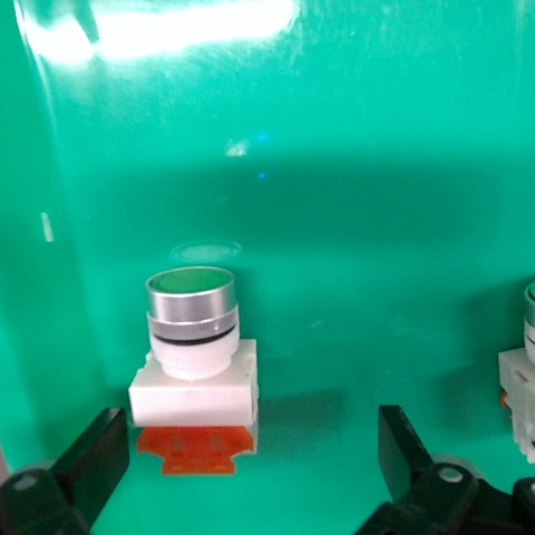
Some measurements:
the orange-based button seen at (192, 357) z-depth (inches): 5
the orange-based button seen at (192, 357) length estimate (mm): 68
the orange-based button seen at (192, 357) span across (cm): 4
